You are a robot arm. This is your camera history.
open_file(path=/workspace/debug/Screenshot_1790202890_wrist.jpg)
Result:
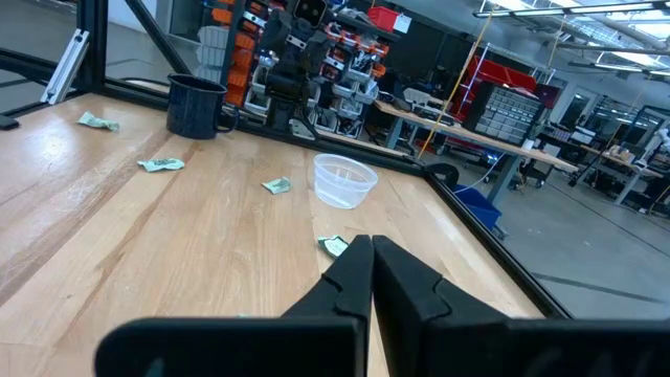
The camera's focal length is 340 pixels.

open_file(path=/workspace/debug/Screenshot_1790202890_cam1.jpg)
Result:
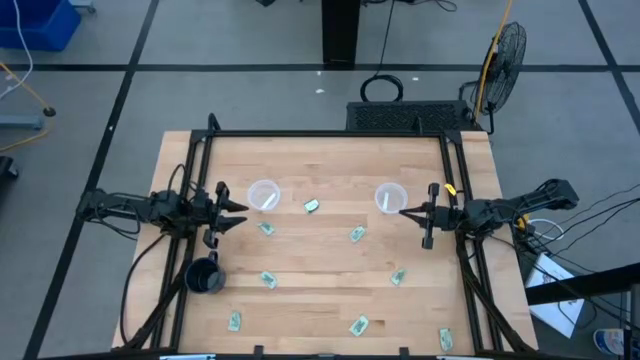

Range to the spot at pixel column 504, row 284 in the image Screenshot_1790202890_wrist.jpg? approximately 1.5 feet
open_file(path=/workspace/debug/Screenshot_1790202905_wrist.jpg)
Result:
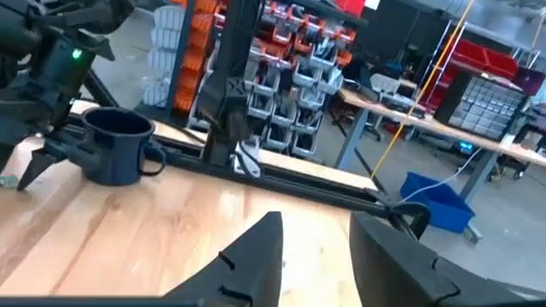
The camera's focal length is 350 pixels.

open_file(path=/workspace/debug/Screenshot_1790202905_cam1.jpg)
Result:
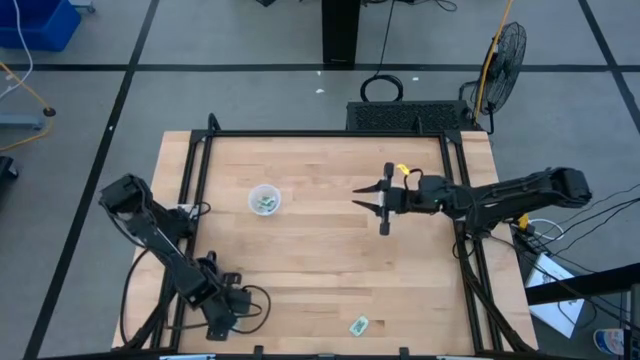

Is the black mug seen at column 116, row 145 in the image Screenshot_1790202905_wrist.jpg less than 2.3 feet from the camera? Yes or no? yes
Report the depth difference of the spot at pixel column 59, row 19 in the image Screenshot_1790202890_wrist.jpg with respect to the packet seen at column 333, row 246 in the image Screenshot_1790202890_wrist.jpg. approximately 11.6 feet
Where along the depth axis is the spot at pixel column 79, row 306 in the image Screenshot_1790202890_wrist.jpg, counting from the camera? approximately 0.8 feet
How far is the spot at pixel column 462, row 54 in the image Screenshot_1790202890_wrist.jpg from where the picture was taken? approximately 14.5 feet
